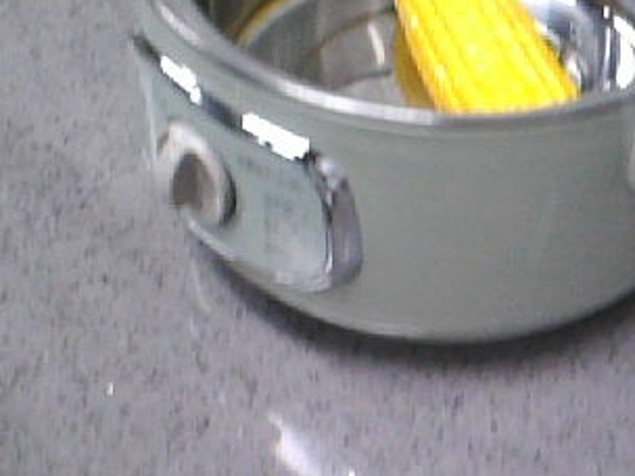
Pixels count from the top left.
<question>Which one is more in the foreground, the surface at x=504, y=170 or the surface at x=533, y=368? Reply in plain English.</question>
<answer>Out of the surface at x=504, y=170 and the surface at x=533, y=368, closest to the camera is the surface at x=504, y=170.</answer>
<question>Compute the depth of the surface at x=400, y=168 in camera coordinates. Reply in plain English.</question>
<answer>The surface at x=400, y=168 has a depth from the camera of 32.3 cm.</answer>
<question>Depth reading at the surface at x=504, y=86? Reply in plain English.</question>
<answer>The surface at x=504, y=86 sits 38.0 cm from the camera.</answer>
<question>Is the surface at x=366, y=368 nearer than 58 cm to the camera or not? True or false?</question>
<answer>true</answer>
